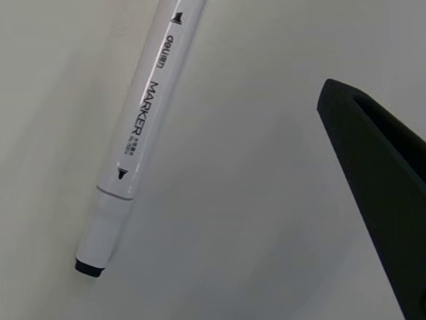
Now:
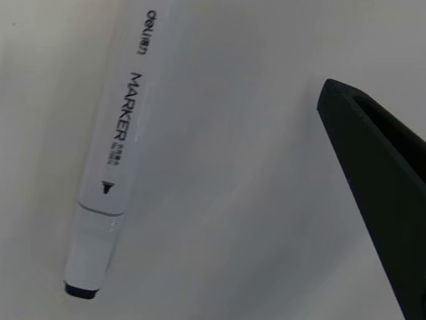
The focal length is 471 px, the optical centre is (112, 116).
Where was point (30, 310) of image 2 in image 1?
[39, 289]
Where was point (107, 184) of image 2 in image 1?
[122, 171]
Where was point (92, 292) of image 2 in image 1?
[99, 270]
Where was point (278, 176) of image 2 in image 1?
[260, 183]
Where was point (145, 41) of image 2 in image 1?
[163, 58]
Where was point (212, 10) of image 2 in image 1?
[216, 43]
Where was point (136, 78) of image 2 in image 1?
[154, 85]
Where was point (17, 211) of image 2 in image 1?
[42, 194]
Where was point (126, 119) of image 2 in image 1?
[143, 117]
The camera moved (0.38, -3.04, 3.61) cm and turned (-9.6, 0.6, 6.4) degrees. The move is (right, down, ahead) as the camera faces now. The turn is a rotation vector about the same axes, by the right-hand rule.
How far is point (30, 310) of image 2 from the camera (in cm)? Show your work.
Match in image 1: (39, 289)
Lens distortion: small
Without the rotation = (39, 289) rotated by (9.6, -0.6, -6.4) degrees = (52, 211)
Parallax in y = 211 − 310 = -99 px
Pixels from centre = 211 − 116 = 95 px
Depth = (focal length × move down − pixels from centre × move ahead) / parallax = (471 × (-3.04) − 95 × 3.61) / (-99) = (-1431.84 − 342.95) / (-99) = -1774.79 / (-99) = 17.9 cm
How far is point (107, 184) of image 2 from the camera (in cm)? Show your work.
Match in image 1: (122, 171)
Lens distortion: small
Without the rotation = (122, 171) rotated by (9.6, -0.6, -6.4) degrees = (119, 91)
Parallax in y = 91 − 184 = -93 px
Pixels from centre = 91 − 116 = -25 px
Depth = (focal length × move down − pixels from centre × move ahead) / parallax = (471 × (-3.04) − (-25) × 3.61) / (-93) = (-1431.84 − (-90.25)) / (-93) = -1341.59 / (-93) = 14.4 cm
